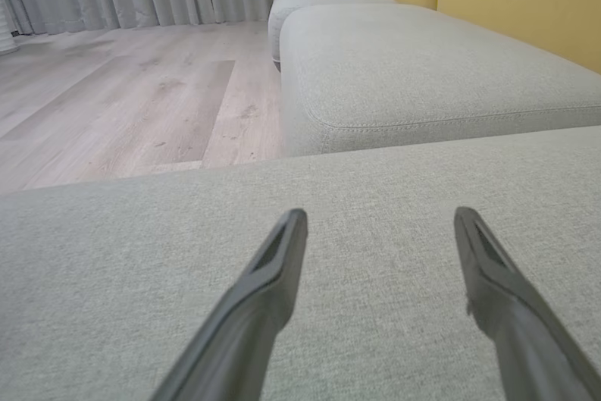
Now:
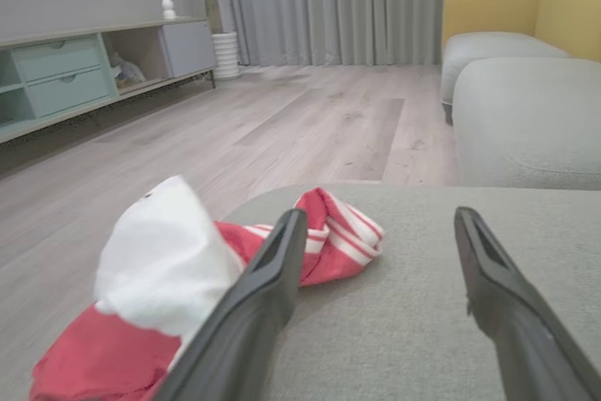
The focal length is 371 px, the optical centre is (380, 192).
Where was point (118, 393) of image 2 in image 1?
out of view
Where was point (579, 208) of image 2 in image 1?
[362, 176]
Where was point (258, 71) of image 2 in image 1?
[45, 41]
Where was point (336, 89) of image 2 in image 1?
[150, 54]
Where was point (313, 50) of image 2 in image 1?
[118, 10]
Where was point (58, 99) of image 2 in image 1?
out of view
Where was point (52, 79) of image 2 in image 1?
out of view
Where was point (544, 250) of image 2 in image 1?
hidden
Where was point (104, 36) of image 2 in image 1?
out of view
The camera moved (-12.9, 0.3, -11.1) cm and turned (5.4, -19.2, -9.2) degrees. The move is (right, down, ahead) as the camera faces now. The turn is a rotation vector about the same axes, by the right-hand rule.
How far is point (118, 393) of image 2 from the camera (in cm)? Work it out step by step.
In image 1: out of view, so can't triangulate
Estimated depth ≈ 19.1 cm
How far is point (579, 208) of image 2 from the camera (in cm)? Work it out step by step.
In image 1: (362, 176)
Lens distortion: small
With the camera's turn undone = (362, 176) rotated by (-5.4, 19.2, 9.2) degrees = (489, 219)
Shift in x = 489 − 579 = -90 px
Pixels from centre = 489 − 380 = 109 px
Depth = (focal length × move right − pixels from centre × move ahead) / shift = (371 × (-12.9) − 109 × (-11.1)) / (-90) = (-4785.9 − (-1209.9)) / (-90) = -3576 / (-90) = 39.7 cm
